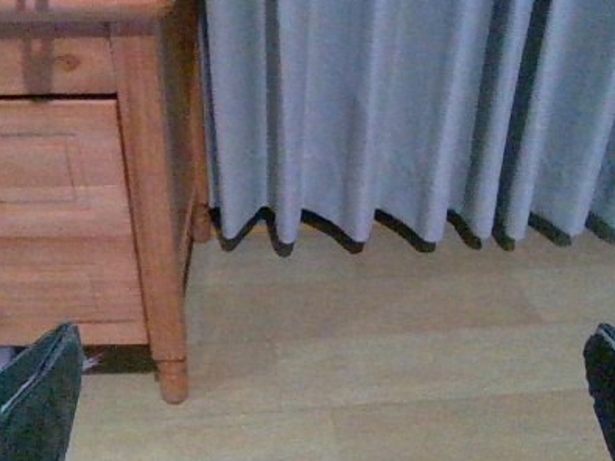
Report the depth value at the spot at pixel (386,385).
roughly 85cm
Less than 150cm between the lens and the spot at pixel (329,49)? (Y/N)
Y
From where this photo was taken, how far away is the spot at pixel (256,334)?
roughly 93cm
How far back from the lens is the spot at pixel (372,254)?
roughly 109cm
For this image, determine the depth of the spot at pixel (77,348).
roughly 10cm
For the log: distance between the spot at pixel (329,49) and the spot at pixel (256,334)?
roughly 43cm
